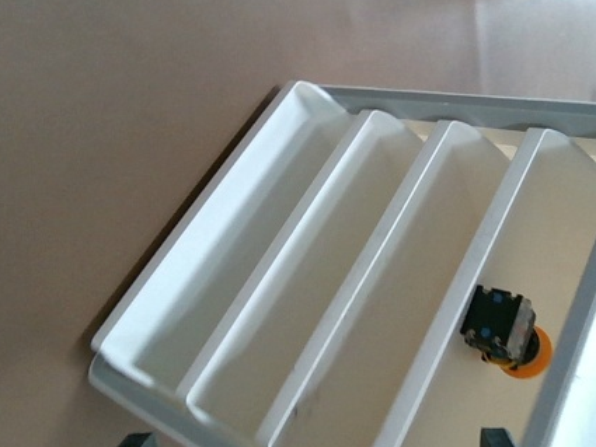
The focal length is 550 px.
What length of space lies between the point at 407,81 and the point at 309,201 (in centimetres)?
29.9

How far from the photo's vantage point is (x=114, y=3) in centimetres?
34.2

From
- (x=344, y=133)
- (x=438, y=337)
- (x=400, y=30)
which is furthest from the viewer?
(x=400, y=30)

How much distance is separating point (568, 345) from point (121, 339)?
0.895 feet

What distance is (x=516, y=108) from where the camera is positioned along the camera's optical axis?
1.130 ft

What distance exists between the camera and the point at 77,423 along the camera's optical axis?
37.8cm

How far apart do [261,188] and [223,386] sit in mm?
158

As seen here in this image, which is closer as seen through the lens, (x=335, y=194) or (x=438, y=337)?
(x=438, y=337)

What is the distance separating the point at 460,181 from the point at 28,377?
0.313 meters

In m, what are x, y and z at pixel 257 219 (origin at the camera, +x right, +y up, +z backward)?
(-0.031, 0.003, -0.432)

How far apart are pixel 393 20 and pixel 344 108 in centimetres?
18.7

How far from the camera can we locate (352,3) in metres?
0.509

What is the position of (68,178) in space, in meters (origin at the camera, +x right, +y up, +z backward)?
(-0.137, 0.027, -0.343)

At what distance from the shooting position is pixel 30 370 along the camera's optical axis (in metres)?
0.347

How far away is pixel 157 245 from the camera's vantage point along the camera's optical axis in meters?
0.398

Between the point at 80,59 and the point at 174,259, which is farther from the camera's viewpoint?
the point at 174,259

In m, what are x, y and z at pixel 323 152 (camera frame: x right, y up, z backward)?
(0.022, 0.060, -0.461)

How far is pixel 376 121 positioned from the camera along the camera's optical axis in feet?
1.336

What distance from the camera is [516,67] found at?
2.824ft

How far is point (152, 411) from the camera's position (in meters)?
0.331

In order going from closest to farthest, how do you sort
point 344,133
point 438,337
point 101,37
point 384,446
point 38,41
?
point 384,446 → point 438,337 → point 38,41 → point 101,37 → point 344,133

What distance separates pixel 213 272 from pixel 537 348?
0.761 feet

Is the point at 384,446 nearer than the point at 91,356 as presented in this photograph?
Yes
